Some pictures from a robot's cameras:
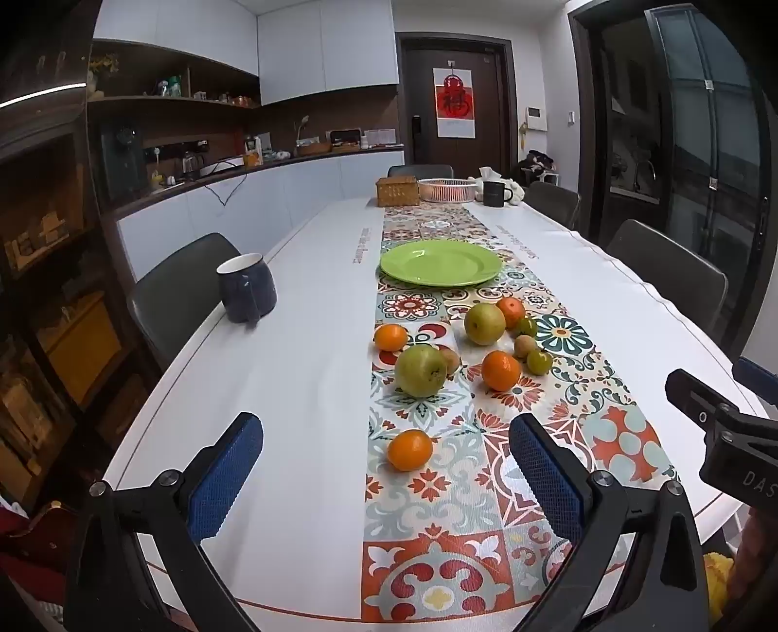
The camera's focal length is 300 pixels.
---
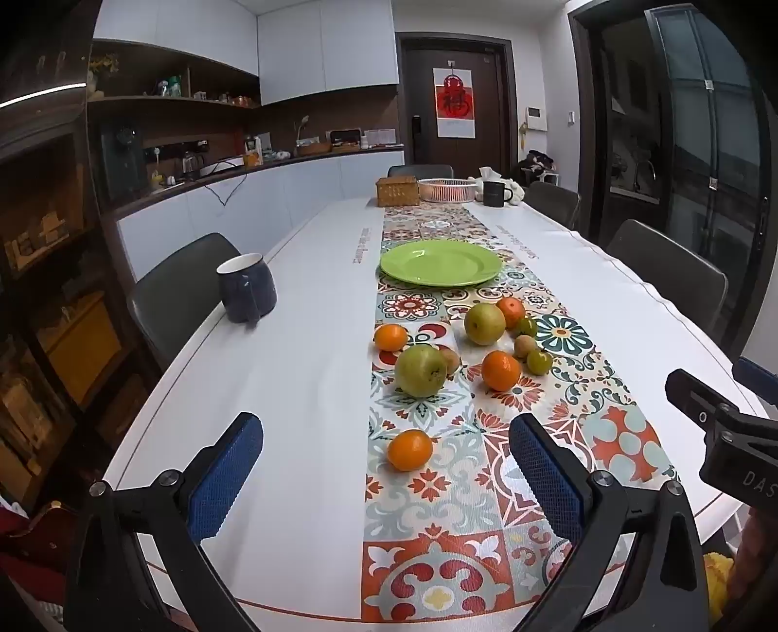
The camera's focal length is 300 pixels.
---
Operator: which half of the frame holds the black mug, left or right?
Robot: left
